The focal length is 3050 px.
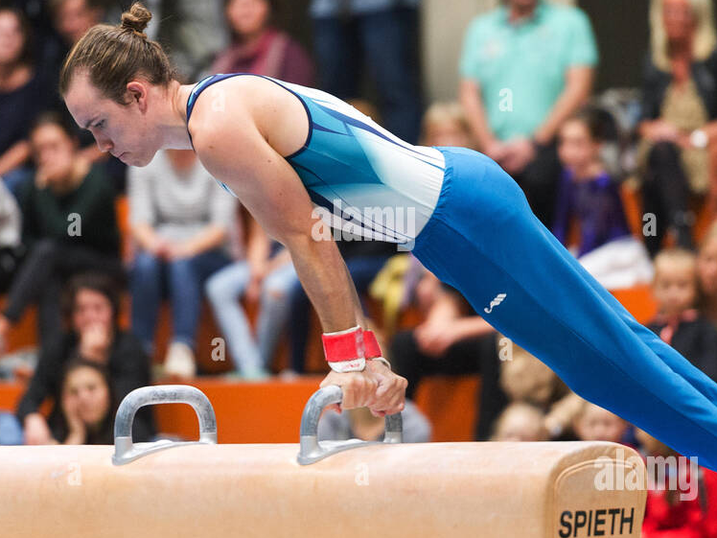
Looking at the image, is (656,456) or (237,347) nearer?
(656,456)

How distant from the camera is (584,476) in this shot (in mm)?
6433

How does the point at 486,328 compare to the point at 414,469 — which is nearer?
the point at 414,469

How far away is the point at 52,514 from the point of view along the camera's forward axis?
6.96 m

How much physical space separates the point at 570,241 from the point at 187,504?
719 centimetres

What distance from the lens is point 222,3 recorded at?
613 inches

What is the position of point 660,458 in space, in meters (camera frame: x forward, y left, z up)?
(11.07, -1.10, -0.69)

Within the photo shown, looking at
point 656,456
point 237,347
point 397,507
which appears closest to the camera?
point 397,507

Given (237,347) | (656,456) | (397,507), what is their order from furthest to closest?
1. (237,347)
2. (656,456)
3. (397,507)

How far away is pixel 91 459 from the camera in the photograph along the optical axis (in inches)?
275

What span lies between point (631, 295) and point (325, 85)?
2322 mm

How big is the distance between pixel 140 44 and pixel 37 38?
356 inches

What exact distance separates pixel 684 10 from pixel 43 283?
3194 millimetres

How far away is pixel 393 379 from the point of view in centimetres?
690

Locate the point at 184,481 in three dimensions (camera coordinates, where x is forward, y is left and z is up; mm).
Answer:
(6789, 387, -474)

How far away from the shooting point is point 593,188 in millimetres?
13428

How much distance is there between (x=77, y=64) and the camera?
687 cm

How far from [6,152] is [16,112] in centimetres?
22

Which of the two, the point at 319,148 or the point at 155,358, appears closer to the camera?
the point at 319,148

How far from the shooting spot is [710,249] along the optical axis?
39.4ft

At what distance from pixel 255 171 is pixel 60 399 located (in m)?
5.96

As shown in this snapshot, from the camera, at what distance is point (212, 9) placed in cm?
1559

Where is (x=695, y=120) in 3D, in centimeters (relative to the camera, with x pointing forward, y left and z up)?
(1400, -155, 68)
